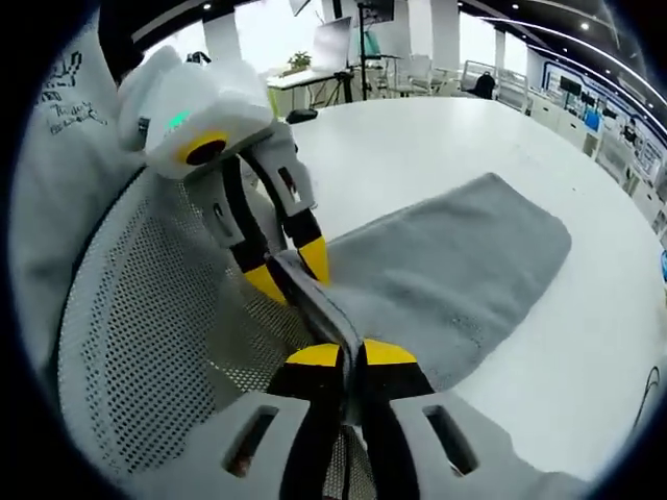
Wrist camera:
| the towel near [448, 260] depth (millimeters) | 200 |
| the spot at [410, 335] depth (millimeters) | 150 |
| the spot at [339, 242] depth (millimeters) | 217 |
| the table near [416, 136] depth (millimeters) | 428 |
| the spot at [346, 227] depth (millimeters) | 264 |
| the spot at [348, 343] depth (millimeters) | 105 |
